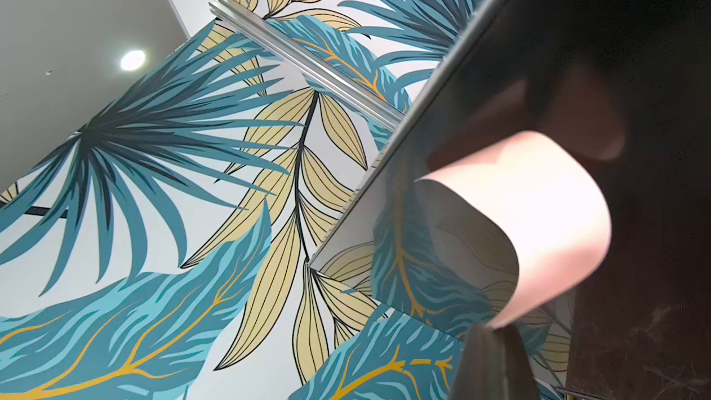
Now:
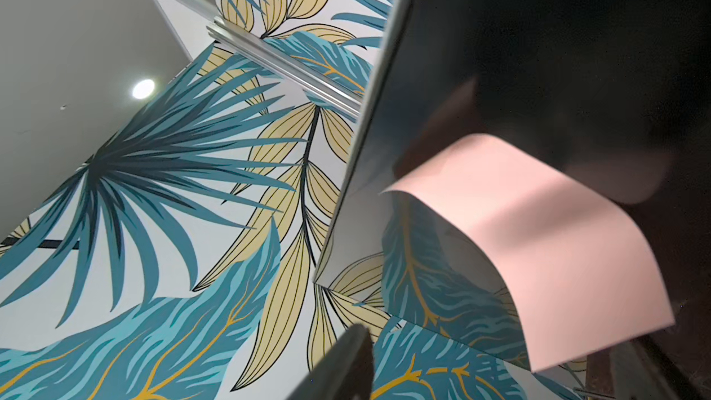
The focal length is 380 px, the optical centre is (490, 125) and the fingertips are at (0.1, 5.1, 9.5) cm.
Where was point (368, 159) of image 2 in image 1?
[406, 147]
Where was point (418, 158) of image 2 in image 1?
[460, 150]
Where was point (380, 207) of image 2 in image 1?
[381, 197]
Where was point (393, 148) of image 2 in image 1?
[431, 139]
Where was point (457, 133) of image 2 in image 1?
[508, 129]
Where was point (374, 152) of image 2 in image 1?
[414, 141]
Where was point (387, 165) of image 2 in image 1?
[420, 156]
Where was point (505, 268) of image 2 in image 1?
[525, 263]
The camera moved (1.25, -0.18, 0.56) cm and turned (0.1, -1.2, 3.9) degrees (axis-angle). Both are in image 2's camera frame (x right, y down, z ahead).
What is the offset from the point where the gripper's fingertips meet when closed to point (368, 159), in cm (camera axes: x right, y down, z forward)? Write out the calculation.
In image 1: (406, 147)
Lens distortion: small
With the camera's turn undone = (406, 147) rotated by (-0.1, 1.2, -3.9) degrees = (416, 153)
Disparity in x = 416 - 368 = 48 px
Pixels from centre = 416 - 490 = -74 px
Depth = (focal length * move right - pixels from centre * move ahead) / disparity = (380 * 1.25 - (-74) * 0.56) / 48 = (475 - (-41.44)) / 48 = 516.44 / 48 = 10.8 cm
Right of the camera = (x - centre x) * depth / focal length = (368 - 490) * 10.8 / 380 = -3.5 cm
Down from the camera = (y - centre y) * depth / focal length = (159 - 125) * 10.8 / 380 = 1.0 cm
From the fingertips = (right, down, depth) - fingertips = (-3.5, 1.0, 10.8) - (0.1, 5.1, 9.5) = (-3.6, -4.1, 1.3) cm
Between the fingers? no
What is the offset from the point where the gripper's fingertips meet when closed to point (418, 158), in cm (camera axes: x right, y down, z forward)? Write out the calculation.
In image 1: (460, 150)
Lens distortion: small
With the camera's turn undone = (460, 150) rotated by (-0.1, 1.2, -3.9) degrees = (470, 152)
Disparity in x = 470 - 418 = 52 px
Pixels from centre = 470 - 490 = -20 px
Depth = (focal length * move right - pixels from centre * move ahead) / disparity = (380 * 1.25 - (-20) * 0.56) / 52 = (475 - (-11.2)) / 52 = 486.2 / 52 = 9.3 cm
Right of the camera = (x - centre x) * depth / focal length = (418 - 490) * 9.3 / 380 = -1.8 cm
Down from the camera = (y - centre y) * depth / focal length = (158 - 125) * 9.3 / 380 = 0.8 cm
From the fingertips = (right, down, depth) - fingertips = (-1.8, 0.8, 9.3) - (0.1, 5.1, 9.5) = (-1.9, -4.3, -0.2) cm
Between the fingers? no
